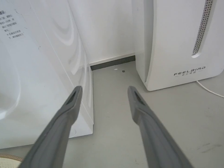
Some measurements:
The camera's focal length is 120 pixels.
Input: Find the depth of the washing machine at 31,70. In centimetres, please. Use a full sentence.
Output: Looking through the camera, the washing machine at 31,70 is about 24.6 centimeters away.
Input: Estimate how far from the lens the white FEELBIRD appliance at 175,46 is. In centimetres, please. Use a full sentence.
Output: The estimated depth of the white FEELBIRD appliance at 175,46 from the camera is 44.1 centimeters.
Input: If I drew a straight line from the spot at 4,151 to the washing machine at 31,70, how long would it be in centimetres? Use a full sentence.
Output: distance from the spot at 4,151 to the washing machine at 31,70 is roughly 56.1 centimeters
Input: The spot at 4,151 is how far from the camera in centimetres? Use a full sentence.
Output: The spot at 4,151 has a depth from the camera of 50.1 centimeters.
Input: What's the as-the-crow-flies distance from the spot at 218,155 to the white FEELBIRD appliance at 175,46 in centimetres? Use a full sentence.
Output: The spot at 218,155 and the white FEELBIRD appliance at 175,46 are 38.7 centimeters apart.
